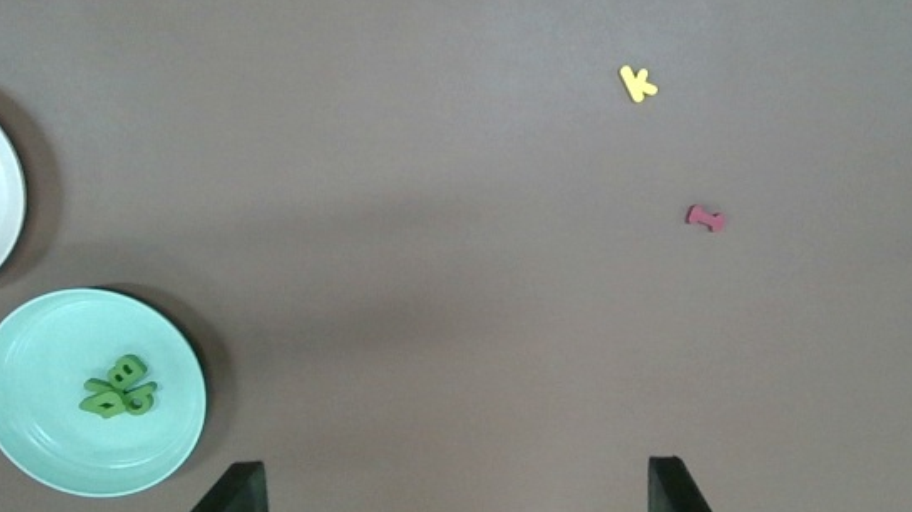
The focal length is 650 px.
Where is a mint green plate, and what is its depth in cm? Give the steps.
Pixel: (61, 340)
Edge pixels: (91, 290), (91, 496)
Size in the image = 496 - 290 = 206 px
Actual size ~ 19.5 cm
Distance from the camera = focal length * actual size / size in the image = 650 * 19.5 / 206 = 61.5 cm
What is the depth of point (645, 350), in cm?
61.3
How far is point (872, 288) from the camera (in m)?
0.610
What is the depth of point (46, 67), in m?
0.550
